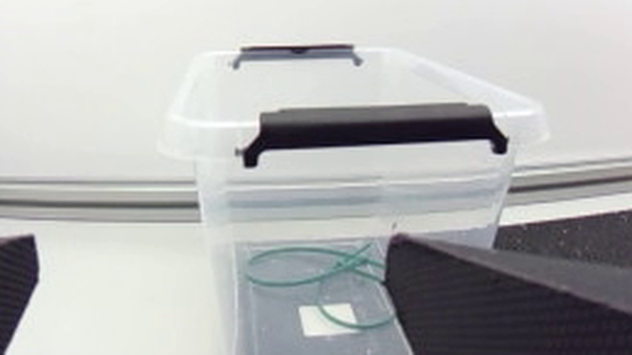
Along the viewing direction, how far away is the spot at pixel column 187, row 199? 23.5 inches
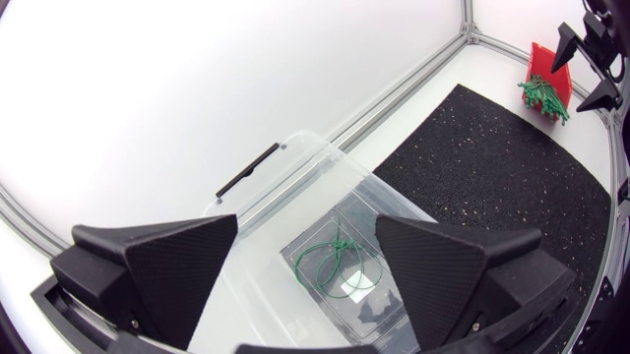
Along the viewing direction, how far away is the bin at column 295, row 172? 18.1 inches
